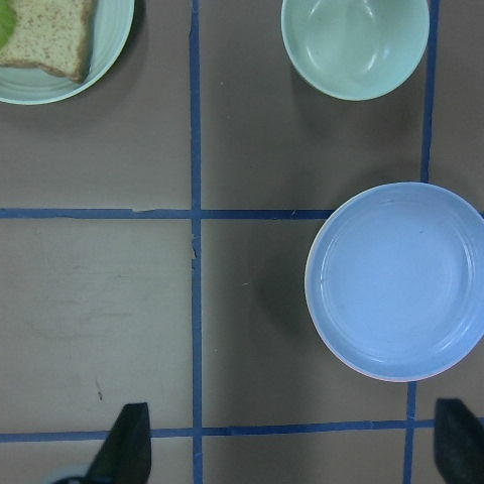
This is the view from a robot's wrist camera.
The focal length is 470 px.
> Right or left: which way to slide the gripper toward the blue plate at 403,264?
Right.
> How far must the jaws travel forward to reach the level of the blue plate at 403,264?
Approx. 35 centimetres.
